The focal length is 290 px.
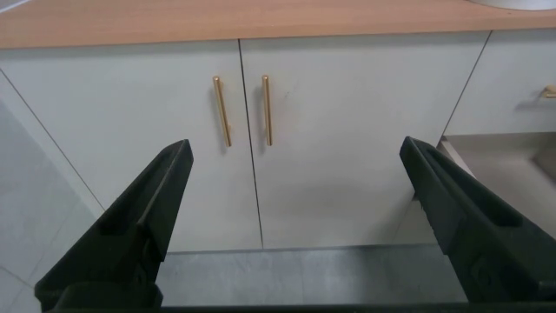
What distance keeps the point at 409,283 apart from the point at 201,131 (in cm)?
74.2

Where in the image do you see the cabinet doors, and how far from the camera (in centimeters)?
(347, 129), 50.6 centimeters

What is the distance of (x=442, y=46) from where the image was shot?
1.321 ft

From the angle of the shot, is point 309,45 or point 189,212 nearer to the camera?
point 309,45

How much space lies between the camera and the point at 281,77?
43.2 cm

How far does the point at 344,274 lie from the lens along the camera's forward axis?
846 mm

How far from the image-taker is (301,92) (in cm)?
45.1

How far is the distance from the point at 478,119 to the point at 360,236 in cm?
41.4

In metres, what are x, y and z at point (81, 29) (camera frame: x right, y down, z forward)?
(-0.271, -0.178, 0.384)

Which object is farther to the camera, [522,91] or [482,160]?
[482,160]

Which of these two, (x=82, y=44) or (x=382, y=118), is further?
(x=382, y=118)

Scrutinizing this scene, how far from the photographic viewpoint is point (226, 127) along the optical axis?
0.455 metres

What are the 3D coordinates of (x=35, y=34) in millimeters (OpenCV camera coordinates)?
(-331, -171, 380)

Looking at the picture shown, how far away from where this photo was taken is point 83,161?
55.2 centimetres

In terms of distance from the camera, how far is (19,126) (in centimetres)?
48.5

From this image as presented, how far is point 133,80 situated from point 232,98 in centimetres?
15.3

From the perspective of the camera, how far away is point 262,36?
37.7cm

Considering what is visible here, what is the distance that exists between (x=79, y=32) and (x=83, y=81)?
0.261ft
